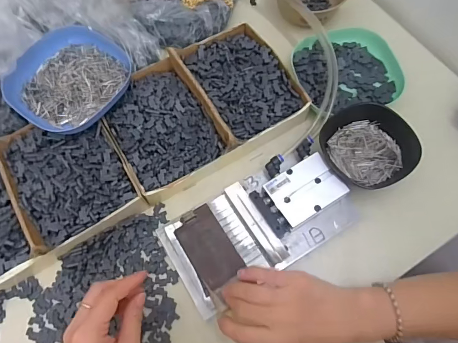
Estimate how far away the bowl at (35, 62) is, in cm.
46.3
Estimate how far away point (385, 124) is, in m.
0.426
